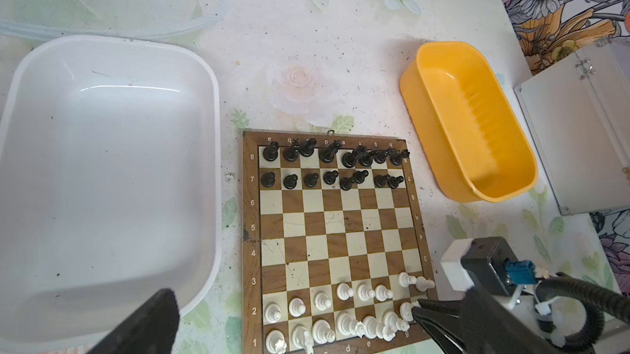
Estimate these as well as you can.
the yellow rounded plastic tray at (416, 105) axial distance ahead of gripper	0.370 meters
required lateral move for the yellow rounded plastic tray	right
